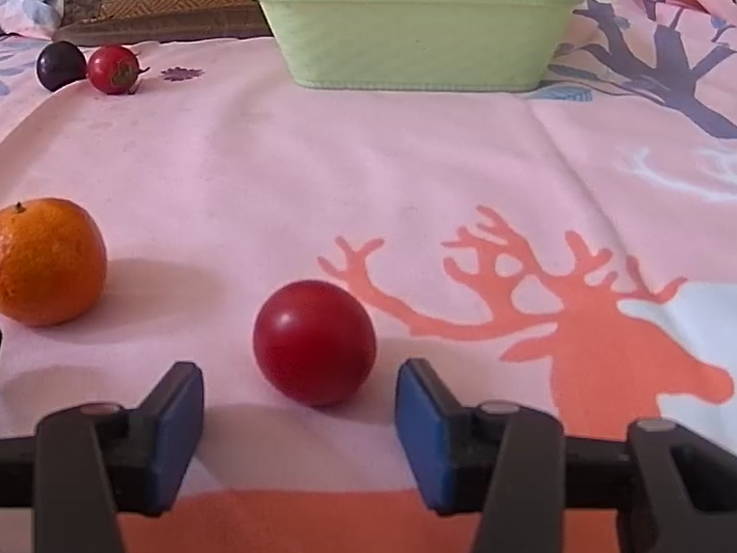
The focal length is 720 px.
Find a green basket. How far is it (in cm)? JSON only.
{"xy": [347, 22], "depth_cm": 33.8}
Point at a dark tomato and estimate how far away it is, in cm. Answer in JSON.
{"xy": [314, 340], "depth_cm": 15.4}
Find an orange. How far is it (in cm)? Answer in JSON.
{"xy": [36, 257], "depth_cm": 18.2}
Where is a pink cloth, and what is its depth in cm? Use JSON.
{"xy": [685, 231], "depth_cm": 21.5}
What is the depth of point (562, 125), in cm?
30.0
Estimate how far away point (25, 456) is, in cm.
8.7
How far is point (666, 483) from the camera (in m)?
0.070
